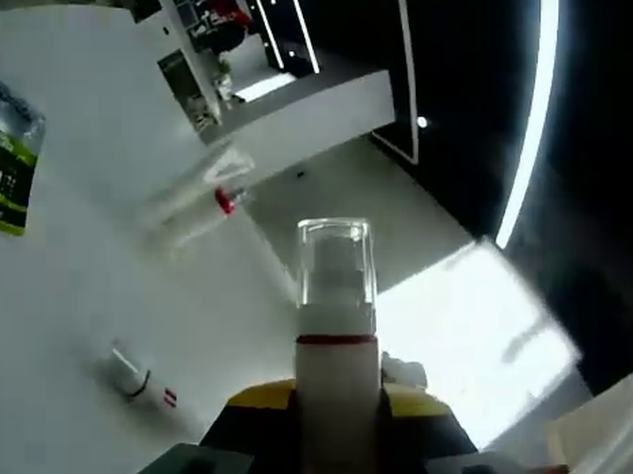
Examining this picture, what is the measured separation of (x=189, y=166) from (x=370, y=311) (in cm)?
78.9

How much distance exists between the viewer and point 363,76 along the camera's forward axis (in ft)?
8.72

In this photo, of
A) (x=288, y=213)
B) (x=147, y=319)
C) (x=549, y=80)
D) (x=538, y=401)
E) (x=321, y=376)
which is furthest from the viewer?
(x=288, y=213)

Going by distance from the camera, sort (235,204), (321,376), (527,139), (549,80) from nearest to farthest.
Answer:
1. (321,376)
2. (235,204)
3. (549,80)
4. (527,139)

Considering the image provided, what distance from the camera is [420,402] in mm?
78

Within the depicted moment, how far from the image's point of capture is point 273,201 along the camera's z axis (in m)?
3.59

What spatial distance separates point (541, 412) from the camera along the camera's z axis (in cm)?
163.8

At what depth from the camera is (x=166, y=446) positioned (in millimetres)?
182

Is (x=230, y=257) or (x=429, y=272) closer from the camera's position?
(x=230, y=257)

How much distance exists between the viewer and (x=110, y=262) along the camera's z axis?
0.26m

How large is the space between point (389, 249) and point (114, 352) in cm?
289.9

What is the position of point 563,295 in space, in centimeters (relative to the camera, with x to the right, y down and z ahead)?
(247.1, 55.7, 206.5)

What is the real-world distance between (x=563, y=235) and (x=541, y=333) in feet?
3.23

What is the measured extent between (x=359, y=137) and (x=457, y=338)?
9.934 feet

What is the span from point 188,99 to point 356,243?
350.1 centimetres

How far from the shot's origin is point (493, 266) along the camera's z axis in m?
2.56

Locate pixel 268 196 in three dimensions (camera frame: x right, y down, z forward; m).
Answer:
(-0.624, -0.525, 3.657)

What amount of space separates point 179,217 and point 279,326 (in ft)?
1.83

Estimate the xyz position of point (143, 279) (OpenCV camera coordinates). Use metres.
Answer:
(-0.216, 0.048, 0.308)

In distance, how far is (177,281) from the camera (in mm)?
393

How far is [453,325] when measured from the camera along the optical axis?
2353 mm

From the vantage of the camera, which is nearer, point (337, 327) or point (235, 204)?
point (337, 327)
